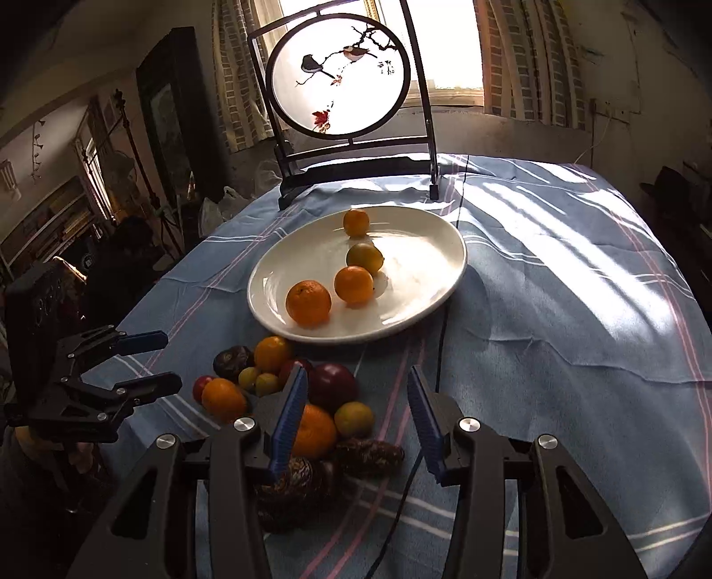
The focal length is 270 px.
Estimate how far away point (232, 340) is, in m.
0.292
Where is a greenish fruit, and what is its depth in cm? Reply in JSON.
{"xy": [365, 257], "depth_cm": 30.0}
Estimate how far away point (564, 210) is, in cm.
36.5
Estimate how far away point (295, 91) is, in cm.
44.3
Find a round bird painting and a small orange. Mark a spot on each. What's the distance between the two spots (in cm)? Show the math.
Round bird painting: at (341, 71), depth ≈ 40.6 cm
Small orange: at (356, 223), depth ≈ 37.4 cm
Difference in the image plane ≈ 35.6 cm
Depth difference = 40.6 - 37.4 = 3.2 cm
Total distance = √(difference in the image plane² + depth difference²) = √(35.6² + 3.2²) = 35.7 cm
